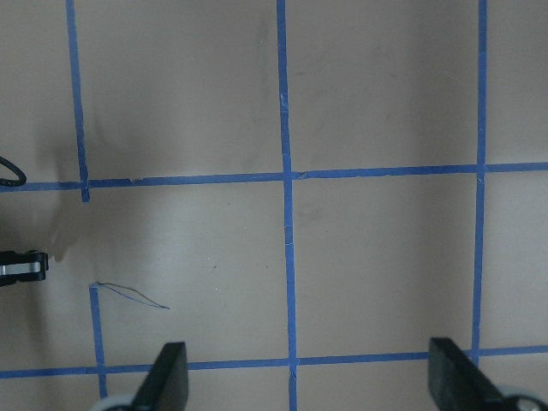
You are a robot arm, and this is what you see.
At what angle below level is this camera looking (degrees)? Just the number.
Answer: 82
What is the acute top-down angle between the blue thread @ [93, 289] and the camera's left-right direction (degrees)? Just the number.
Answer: 88
